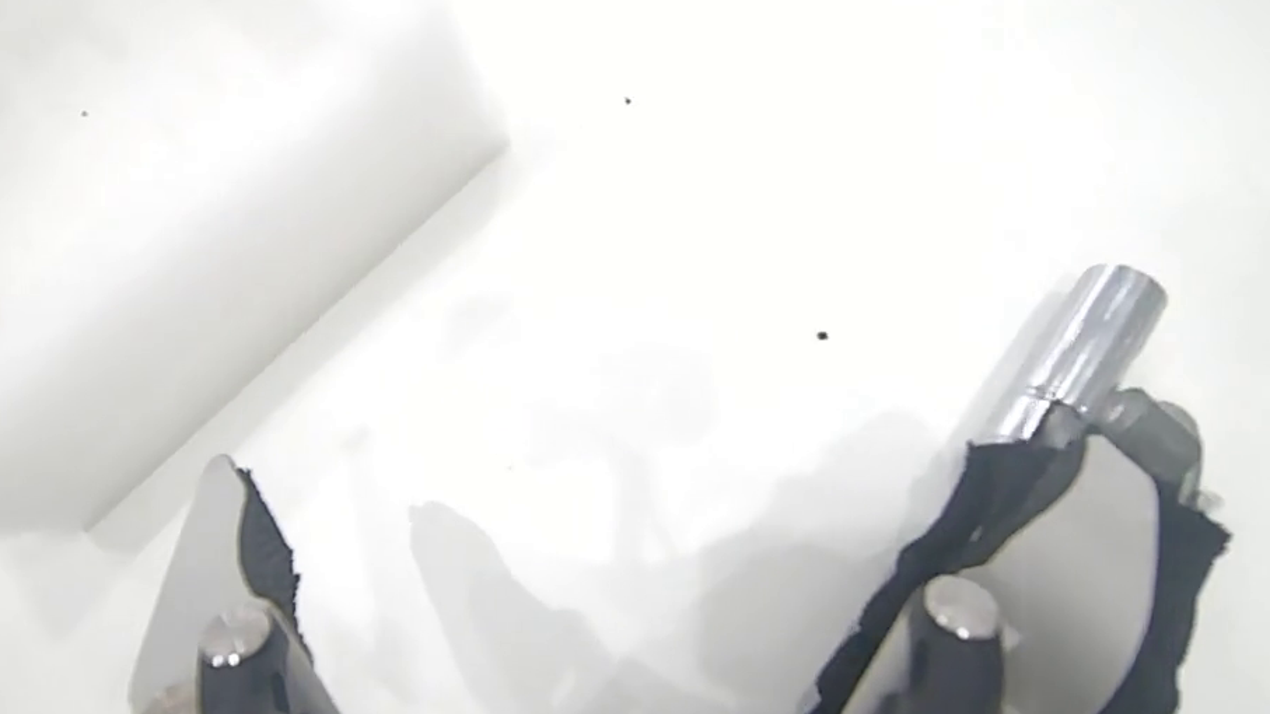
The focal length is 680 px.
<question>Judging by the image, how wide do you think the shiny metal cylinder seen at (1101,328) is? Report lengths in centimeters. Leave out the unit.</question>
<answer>1.9</answer>
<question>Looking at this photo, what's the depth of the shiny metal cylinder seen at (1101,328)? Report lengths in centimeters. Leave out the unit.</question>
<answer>13.9</answer>
